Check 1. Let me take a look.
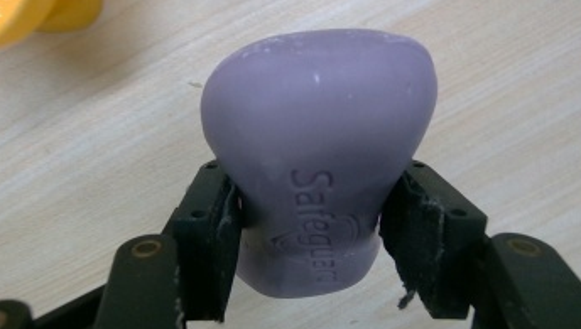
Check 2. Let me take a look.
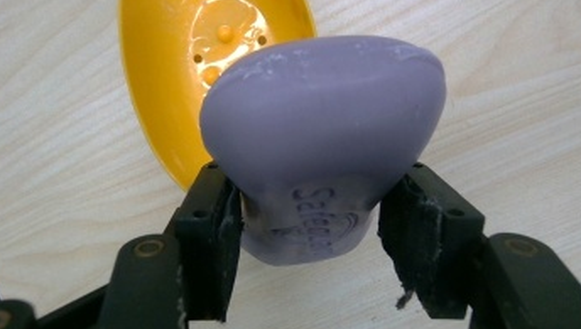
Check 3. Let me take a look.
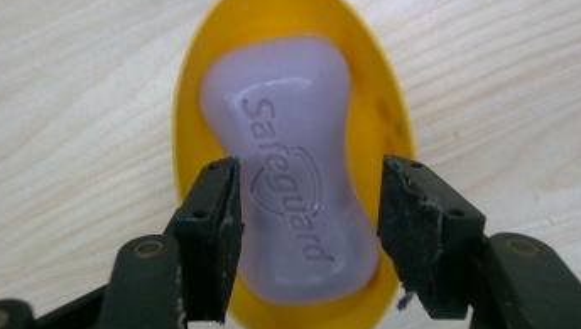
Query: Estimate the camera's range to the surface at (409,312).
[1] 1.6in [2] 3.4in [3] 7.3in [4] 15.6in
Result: [3] 7.3in
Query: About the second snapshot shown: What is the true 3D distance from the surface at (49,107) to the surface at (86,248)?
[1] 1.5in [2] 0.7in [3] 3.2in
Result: [3] 3.2in
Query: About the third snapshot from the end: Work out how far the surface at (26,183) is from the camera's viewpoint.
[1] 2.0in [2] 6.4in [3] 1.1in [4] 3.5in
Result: [2] 6.4in
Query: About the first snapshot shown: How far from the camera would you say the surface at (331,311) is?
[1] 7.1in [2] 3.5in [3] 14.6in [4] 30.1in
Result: [1] 7.1in
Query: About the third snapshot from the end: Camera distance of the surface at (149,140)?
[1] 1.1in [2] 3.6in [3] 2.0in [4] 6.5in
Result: [4] 6.5in
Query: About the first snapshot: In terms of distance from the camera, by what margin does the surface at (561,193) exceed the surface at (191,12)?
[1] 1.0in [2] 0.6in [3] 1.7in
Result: [1] 1.0in
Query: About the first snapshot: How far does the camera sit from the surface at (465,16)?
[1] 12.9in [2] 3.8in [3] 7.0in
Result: [3] 7.0in
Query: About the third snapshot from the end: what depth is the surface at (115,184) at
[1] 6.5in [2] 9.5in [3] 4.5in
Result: [1] 6.5in
